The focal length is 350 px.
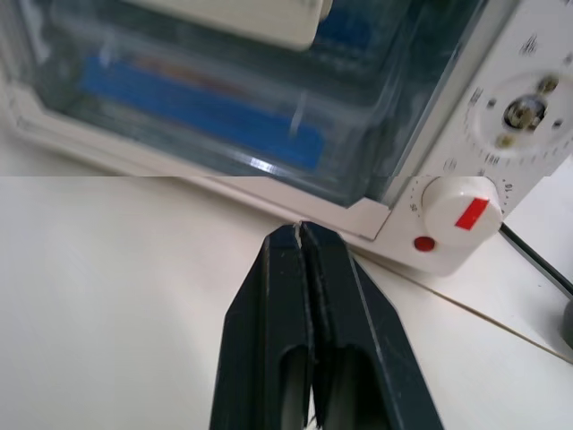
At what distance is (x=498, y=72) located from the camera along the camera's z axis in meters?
0.143

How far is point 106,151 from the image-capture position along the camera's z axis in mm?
239

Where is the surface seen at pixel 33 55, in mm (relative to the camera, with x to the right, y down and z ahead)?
(-153, -97, 217)

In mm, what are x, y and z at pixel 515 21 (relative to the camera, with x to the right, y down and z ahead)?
(88, -71, 131)

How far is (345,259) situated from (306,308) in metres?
0.016

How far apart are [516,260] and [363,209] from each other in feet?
0.491

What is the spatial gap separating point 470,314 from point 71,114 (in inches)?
11.74

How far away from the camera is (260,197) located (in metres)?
0.227

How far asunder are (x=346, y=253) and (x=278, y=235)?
0.016 m

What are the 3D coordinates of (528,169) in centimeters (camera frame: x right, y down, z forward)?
(11.6, -2.0, 16.3)

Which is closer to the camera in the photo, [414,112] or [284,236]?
[284,236]

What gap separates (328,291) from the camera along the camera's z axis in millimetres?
65

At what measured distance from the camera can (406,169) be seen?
0.613 ft

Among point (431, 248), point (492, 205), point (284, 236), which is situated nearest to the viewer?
point (284, 236)

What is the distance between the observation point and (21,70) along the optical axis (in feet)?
0.711

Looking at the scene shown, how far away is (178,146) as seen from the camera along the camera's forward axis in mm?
228

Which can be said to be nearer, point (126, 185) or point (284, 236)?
point (284, 236)

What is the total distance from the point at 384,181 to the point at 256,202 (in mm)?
80

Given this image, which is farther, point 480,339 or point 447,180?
point 480,339

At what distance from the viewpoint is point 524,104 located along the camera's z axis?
0.483 feet

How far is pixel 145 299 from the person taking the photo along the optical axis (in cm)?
20.2

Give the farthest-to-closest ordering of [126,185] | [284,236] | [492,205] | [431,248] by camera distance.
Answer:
[126,185]
[431,248]
[492,205]
[284,236]

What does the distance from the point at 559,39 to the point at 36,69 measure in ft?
0.902
